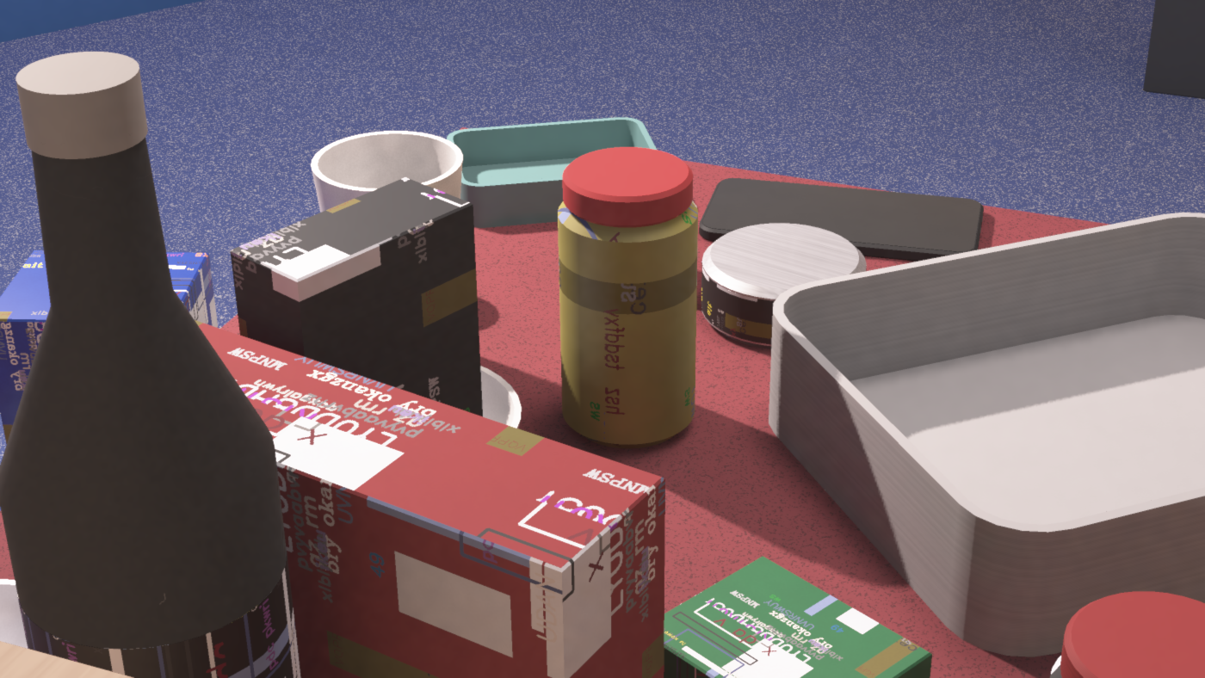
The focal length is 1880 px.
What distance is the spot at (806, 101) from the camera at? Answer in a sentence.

The spot at (806, 101) is at a depth of 350.9 cm.

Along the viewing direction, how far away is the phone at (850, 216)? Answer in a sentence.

The phone at (850, 216) has a depth from the camera of 107.7 cm.

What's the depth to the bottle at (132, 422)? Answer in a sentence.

Relative to the camera, the bottle at (132, 422) sits at a depth of 48.9 cm.

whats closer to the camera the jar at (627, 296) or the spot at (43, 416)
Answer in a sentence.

Looking at the jar at (627, 296) and the spot at (43, 416), the camera sits closer to the spot at (43, 416).

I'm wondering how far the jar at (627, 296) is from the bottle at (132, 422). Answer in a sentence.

Taking depth into account, the bottle at (132, 422) and the jar at (627, 296) are 36.9 cm apart.

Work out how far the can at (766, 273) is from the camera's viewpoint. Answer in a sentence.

The estimated depth of the can at (766, 273) from the camera is 95.6 cm.

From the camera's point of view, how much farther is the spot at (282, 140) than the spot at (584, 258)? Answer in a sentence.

The depth of the spot at (282, 140) exceeds that of the spot at (584, 258) by 254.0 cm.

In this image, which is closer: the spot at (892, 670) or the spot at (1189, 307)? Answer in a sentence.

For the spot at (892, 670) versus the spot at (1189, 307), closer to the camera is the spot at (892, 670).

